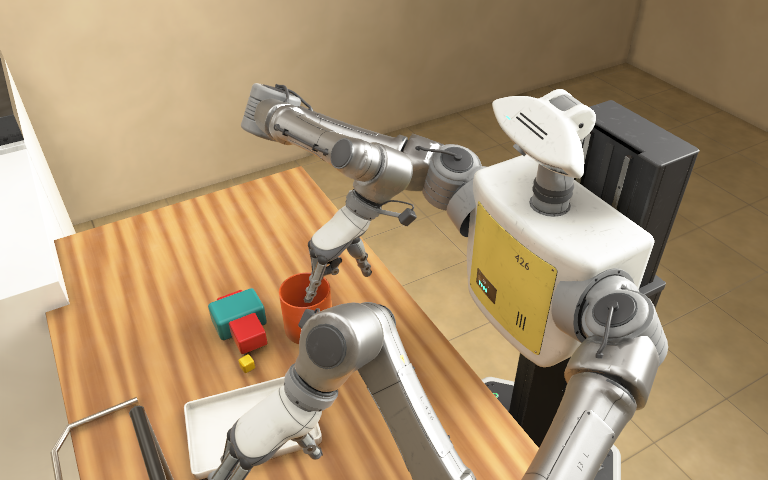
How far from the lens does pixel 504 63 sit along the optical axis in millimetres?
3582

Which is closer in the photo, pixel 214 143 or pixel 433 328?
pixel 433 328

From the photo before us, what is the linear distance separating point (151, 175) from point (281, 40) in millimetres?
845

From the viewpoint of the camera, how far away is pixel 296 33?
286.4 cm

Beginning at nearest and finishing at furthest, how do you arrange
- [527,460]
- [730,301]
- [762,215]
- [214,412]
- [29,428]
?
[527,460], [214,412], [29,428], [730,301], [762,215]

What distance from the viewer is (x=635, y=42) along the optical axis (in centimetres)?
398.0

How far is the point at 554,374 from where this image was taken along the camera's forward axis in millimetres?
1466

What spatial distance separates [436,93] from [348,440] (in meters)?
2.630

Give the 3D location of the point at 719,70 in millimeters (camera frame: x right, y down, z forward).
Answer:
(1854, -937, 3541)

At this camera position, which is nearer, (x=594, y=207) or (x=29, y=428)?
(x=594, y=207)

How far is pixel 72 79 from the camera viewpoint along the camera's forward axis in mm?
2507

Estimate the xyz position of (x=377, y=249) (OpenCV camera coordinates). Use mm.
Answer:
(-27, 40, 2708)

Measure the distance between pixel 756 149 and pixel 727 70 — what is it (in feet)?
1.676

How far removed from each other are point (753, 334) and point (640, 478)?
2.648 feet

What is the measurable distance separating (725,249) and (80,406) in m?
2.510

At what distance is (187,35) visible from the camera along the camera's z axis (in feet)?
8.634

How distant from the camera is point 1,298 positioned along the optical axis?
1.295m

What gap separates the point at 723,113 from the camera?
11.729 ft

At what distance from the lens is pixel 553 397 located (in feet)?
4.930

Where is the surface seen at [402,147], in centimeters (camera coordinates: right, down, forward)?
(3.6, -18.1, 125.4)

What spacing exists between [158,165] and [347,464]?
7.119 feet

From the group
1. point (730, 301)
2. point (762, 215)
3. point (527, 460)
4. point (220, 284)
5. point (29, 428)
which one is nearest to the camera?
point (527, 460)

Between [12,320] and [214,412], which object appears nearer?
[214,412]
